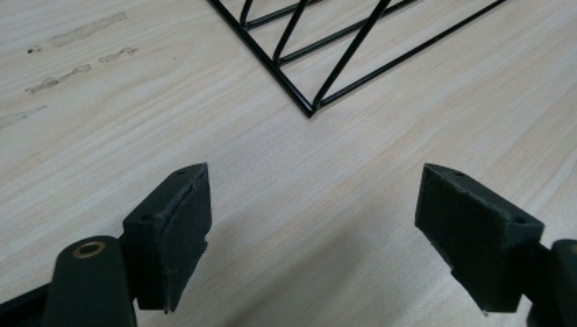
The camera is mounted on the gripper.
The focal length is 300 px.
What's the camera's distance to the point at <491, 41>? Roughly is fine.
186 millimetres.
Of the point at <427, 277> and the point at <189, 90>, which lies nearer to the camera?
The point at <427, 277>.
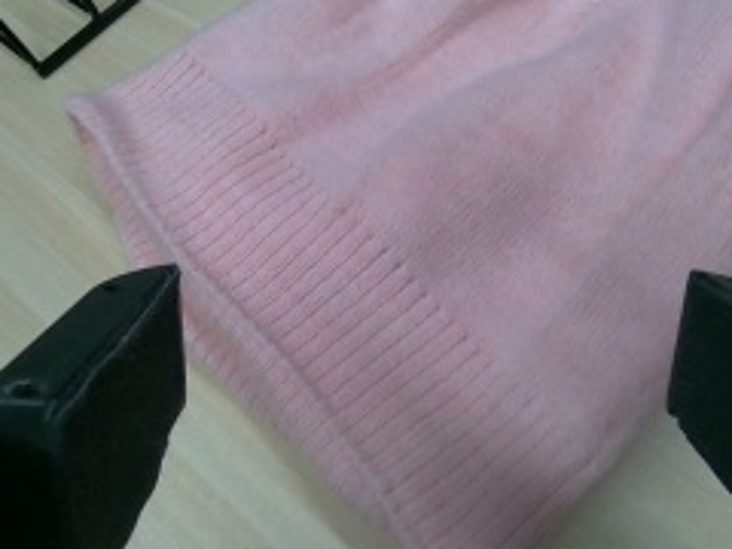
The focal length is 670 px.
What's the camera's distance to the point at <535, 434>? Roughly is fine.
155 millimetres.
